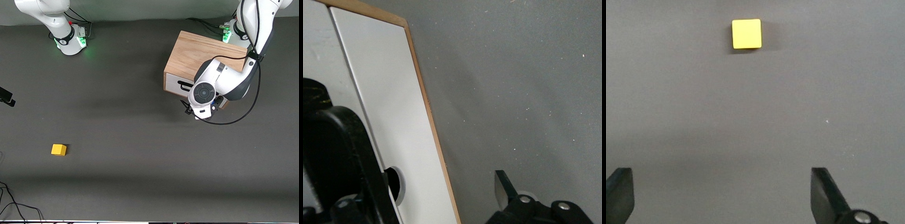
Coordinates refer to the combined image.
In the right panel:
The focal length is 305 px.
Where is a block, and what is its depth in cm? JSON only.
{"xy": [747, 33], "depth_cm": 53.4}
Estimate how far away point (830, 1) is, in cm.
56.9
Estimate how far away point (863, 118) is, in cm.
58.9
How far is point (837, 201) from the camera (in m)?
0.116
